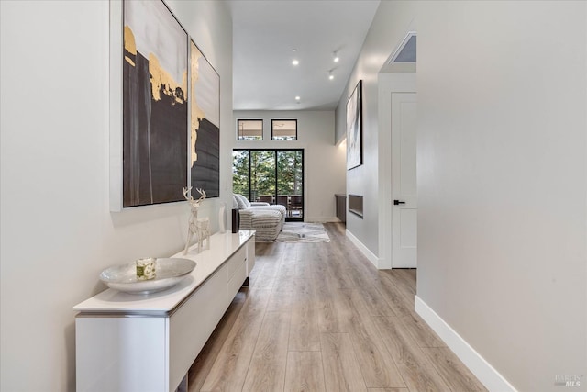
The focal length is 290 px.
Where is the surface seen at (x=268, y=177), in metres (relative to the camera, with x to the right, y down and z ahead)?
(-0.75, -0.55, 8.65)

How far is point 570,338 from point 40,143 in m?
1.98

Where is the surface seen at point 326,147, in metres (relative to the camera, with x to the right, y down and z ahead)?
(1.00, -1.45, 8.59)

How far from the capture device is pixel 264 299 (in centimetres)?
258

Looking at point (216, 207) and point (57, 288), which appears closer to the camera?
point (57, 288)

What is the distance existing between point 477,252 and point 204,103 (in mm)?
2333

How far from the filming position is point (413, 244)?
3.60m

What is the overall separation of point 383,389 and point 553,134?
133cm

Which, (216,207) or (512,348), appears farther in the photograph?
(216,207)

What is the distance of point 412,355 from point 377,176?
7.42 feet

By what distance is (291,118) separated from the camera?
870 cm

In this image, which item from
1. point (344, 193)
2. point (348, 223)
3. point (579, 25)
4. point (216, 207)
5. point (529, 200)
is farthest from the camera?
point (344, 193)

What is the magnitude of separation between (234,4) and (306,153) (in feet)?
17.4

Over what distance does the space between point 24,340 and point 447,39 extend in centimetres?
257

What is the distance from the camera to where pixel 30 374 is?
99 cm

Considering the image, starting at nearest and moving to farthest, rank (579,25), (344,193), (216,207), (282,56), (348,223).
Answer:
(579,25), (216,207), (282,56), (348,223), (344,193)

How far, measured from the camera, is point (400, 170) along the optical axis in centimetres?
357

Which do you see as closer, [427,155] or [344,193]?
[427,155]

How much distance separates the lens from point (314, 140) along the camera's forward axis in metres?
8.61

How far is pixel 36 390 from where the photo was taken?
1014 millimetres

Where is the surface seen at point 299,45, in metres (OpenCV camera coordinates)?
(0.09, -2.39, 4.60)

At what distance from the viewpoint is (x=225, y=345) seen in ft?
5.96

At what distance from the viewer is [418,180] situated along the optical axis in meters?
2.34
